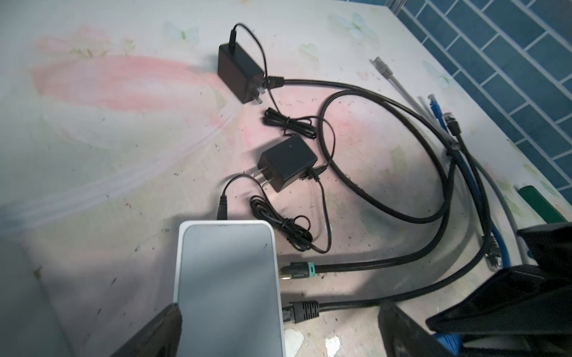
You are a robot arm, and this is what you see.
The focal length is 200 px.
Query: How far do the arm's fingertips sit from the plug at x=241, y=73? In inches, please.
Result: 8.5in.
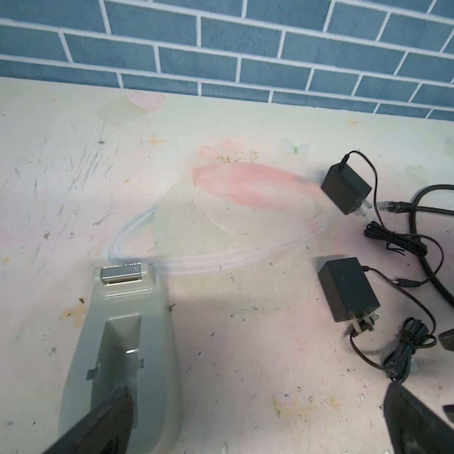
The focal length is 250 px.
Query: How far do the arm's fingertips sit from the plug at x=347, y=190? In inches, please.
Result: 10.2in.
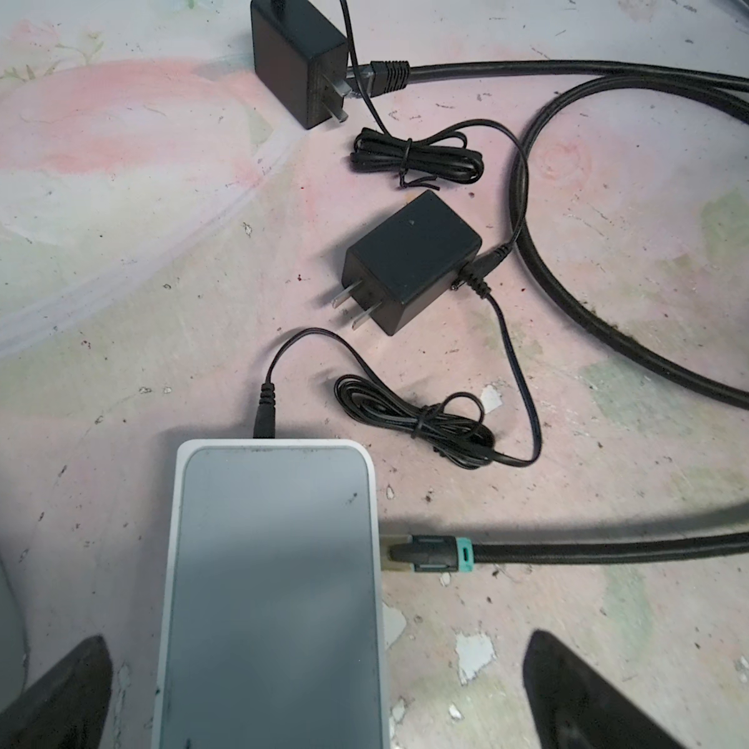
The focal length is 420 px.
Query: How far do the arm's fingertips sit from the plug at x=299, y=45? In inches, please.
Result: 9.4in.
